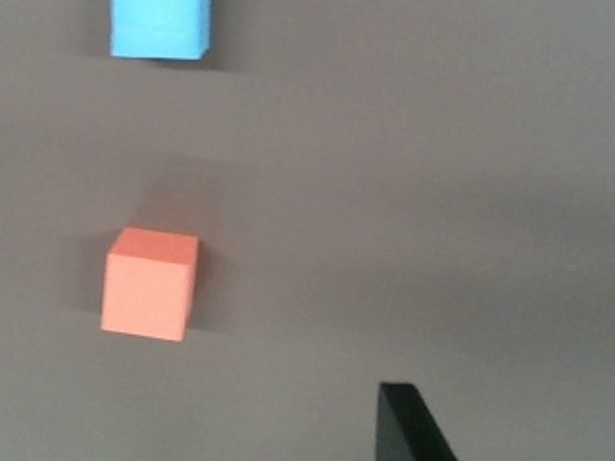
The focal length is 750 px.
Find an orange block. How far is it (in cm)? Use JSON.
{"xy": [150, 283], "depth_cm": 55.7}
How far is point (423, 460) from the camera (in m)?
0.119
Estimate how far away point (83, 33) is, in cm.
57.4
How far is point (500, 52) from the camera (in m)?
0.549
